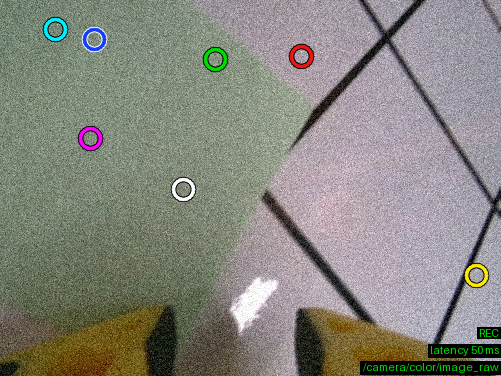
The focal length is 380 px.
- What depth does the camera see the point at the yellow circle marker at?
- Roughly 17.5 centimeters from the viewpoint.
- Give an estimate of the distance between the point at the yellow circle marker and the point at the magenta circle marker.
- I'd say 17.3 centimeters.
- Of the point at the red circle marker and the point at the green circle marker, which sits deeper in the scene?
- That would be the point at the red circle marker.
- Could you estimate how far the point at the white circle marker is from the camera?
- The point at the white circle marker sits about 10.6 centimeters away.
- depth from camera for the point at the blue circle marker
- That's 9.9 centimeters.
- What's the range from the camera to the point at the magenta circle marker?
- Maybe 9.4 centimeters.
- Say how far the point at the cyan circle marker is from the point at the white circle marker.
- Best guess: 5.3 centimeters.
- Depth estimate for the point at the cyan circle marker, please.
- Maybe 9.4 centimeters.
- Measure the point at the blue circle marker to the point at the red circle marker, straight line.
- Estimated: 7.3 centimeters.
